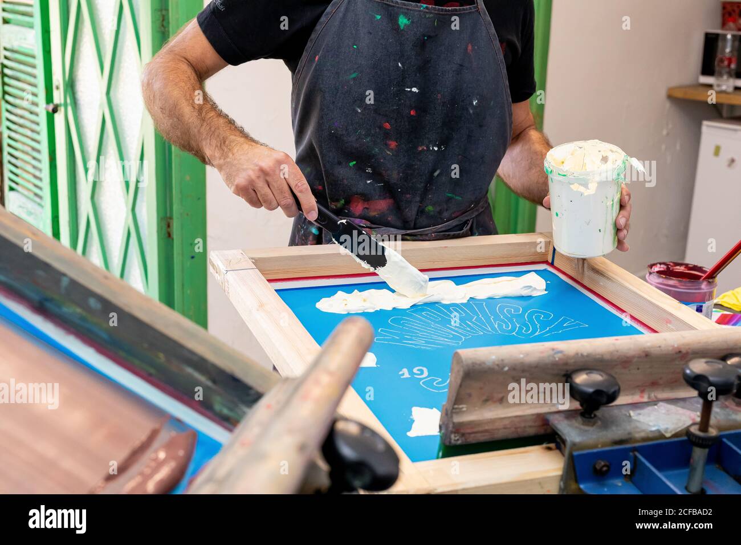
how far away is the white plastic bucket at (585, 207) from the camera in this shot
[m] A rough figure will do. 1.64 metres
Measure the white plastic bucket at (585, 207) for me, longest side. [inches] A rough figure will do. 6 inches
